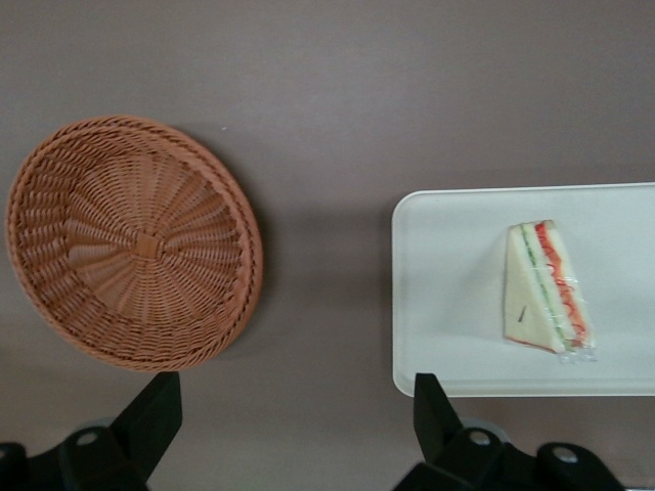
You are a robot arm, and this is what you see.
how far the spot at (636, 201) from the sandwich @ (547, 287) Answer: 15.3 centimeters
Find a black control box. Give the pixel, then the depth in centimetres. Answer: I can't find the black control box in this picture.
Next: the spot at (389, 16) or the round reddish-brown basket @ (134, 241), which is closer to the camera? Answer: the spot at (389, 16)
